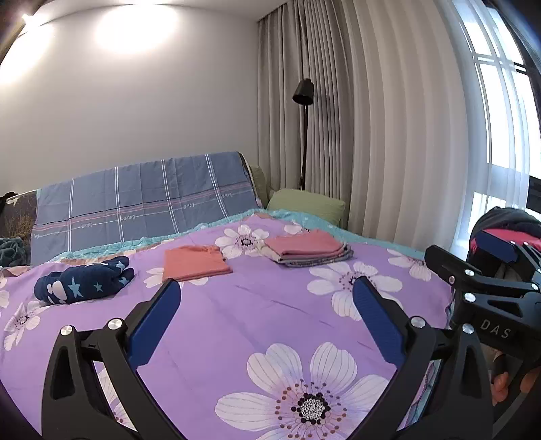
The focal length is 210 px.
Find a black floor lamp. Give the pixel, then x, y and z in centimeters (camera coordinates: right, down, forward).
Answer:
[303,93], at (19.2, -71.0, 100.9)

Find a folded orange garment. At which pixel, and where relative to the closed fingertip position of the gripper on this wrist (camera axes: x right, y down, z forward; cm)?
(194,262), offset (-22.6, 9.7, 46.9)

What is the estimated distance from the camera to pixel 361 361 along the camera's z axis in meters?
0.256

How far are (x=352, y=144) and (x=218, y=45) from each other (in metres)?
1.402

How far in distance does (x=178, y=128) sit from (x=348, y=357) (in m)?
1.567

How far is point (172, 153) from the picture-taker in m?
1.313

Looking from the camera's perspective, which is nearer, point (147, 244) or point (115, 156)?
point (147, 244)

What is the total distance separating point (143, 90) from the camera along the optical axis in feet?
3.477

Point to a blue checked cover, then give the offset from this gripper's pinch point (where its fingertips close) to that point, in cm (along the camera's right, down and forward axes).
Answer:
(142, 196), offset (-71.1, -16.3, 88.0)

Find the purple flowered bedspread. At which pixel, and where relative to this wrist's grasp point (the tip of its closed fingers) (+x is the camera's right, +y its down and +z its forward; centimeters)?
(257, 315), offset (-2.2, 15.1, 24.4)

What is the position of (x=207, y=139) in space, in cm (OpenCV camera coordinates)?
(-47.1, -61.4, 146.0)

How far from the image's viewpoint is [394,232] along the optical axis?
1.010 metres

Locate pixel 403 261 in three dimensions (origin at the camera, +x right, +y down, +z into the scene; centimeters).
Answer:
(42.6, 13.3, 55.0)

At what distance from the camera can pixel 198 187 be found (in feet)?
4.038

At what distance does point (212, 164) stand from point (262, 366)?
1276 millimetres

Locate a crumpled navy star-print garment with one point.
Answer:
[85,279]

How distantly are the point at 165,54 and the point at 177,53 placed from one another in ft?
0.322

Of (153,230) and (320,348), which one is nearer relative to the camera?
(320,348)

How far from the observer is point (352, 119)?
1.071 m

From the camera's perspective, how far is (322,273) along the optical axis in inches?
19.57

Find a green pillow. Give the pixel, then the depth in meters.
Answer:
[306,205], 1.188 meters

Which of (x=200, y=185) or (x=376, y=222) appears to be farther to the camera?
(x=200, y=185)

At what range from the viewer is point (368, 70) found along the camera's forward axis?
87.9 centimetres
